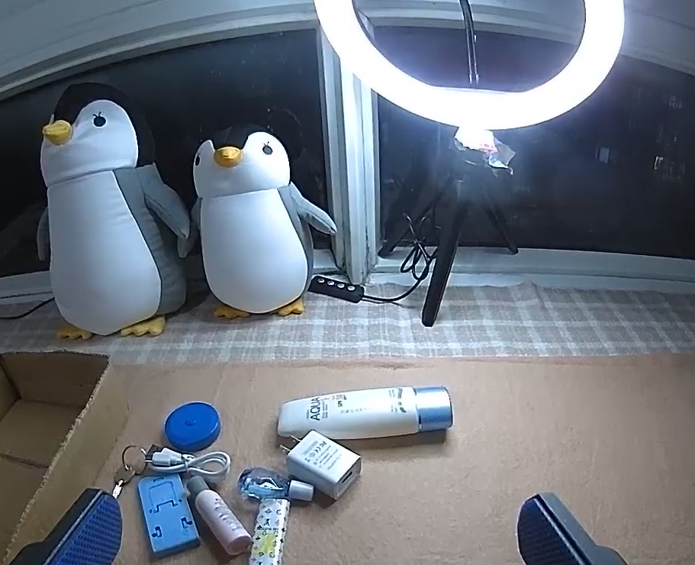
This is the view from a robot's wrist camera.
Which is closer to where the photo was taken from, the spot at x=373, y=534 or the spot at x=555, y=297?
The spot at x=373, y=534.
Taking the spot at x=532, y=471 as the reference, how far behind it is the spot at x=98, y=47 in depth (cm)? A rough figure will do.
11 centimeters.
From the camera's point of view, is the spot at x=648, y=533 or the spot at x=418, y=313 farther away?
The spot at x=418, y=313.
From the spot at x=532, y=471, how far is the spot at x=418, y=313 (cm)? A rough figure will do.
24 centimeters.
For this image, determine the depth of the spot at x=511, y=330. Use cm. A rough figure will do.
50 centimeters.
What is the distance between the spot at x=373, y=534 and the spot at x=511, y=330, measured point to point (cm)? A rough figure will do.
29 centimeters.
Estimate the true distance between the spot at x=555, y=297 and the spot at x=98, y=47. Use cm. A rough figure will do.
63 centimeters.
